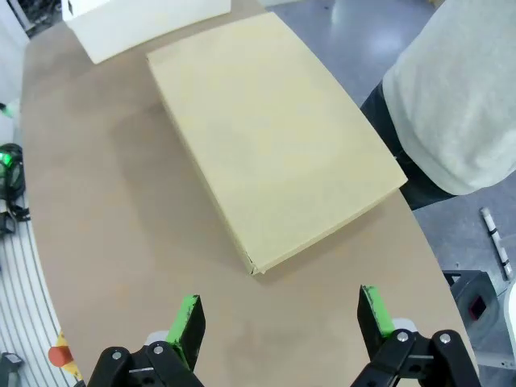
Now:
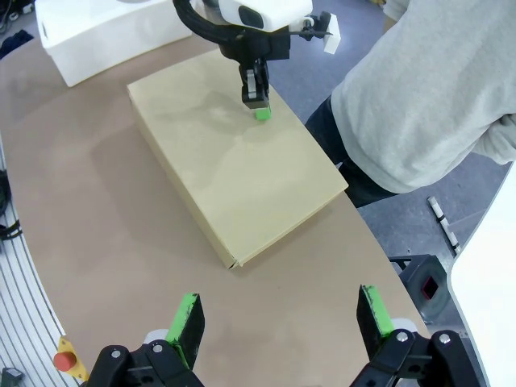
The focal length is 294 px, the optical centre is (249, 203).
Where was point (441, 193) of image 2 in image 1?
[494, 204]
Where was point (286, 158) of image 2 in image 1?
[330, 139]
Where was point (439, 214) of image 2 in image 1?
[491, 228]
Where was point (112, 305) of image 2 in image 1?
[115, 301]
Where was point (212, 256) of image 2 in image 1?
[234, 256]
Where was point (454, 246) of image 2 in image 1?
[504, 263]
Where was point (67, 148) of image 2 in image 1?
[86, 126]
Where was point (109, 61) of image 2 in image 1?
[137, 37]
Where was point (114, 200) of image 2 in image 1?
[130, 183]
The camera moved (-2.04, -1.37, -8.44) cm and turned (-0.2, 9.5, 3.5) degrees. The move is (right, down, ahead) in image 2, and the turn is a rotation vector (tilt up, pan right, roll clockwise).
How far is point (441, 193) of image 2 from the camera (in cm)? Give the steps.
In image 1: (494, 204)
Lens distortion: too large to triangulate
Estimated depth ≈ 158.8 cm
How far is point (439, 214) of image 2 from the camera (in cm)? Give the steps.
In image 1: (491, 228)
Lens distortion: too large to triangulate
Estimated depth ≈ 150.3 cm
